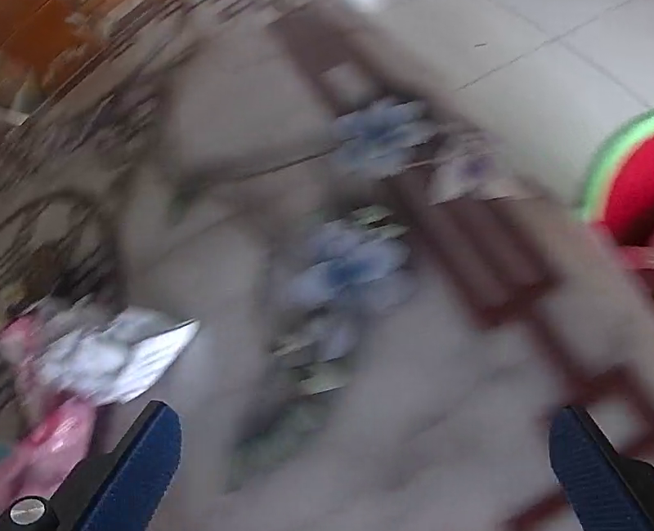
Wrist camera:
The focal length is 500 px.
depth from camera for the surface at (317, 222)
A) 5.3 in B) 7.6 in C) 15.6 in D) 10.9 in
D
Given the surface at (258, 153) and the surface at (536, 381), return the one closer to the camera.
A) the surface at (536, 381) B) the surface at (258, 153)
A
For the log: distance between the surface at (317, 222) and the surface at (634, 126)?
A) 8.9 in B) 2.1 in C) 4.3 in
A
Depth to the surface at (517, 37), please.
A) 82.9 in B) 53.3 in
B
